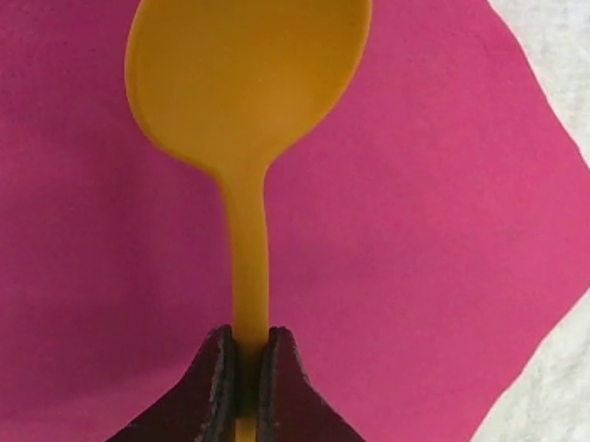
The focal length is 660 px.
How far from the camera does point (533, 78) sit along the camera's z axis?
181 millimetres

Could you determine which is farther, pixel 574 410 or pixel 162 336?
pixel 574 410

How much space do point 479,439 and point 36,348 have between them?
0.520 ft

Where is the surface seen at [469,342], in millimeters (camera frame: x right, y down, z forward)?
(55, 38, 208)

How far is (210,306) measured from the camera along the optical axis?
0.16 metres

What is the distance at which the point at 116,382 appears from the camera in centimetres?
15.7

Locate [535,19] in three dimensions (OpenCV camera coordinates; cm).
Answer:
(6.2, -5.2, 17.6)

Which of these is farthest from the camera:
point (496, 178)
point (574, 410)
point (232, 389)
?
point (574, 410)

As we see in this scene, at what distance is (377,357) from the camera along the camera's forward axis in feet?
0.63

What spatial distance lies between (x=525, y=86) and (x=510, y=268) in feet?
0.18

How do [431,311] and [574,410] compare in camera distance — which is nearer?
[431,311]

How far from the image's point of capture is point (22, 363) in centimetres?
14.5

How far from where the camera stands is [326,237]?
0.17 metres

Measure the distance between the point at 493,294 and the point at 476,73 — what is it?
0.07 meters

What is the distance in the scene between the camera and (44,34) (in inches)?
4.92

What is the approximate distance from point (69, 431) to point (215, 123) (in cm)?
9.1

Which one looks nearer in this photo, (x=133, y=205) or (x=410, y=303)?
(x=133, y=205)

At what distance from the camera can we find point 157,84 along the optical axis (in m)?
0.10

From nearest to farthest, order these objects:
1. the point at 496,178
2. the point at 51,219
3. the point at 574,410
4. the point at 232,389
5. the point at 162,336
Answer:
the point at 232,389
the point at 51,219
the point at 162,336
the point at 496,178
the point at 574,410

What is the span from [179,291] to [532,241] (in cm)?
11.2

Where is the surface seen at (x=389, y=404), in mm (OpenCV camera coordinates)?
(29, 57, 202)

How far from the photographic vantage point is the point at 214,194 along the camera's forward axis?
0.15 metres
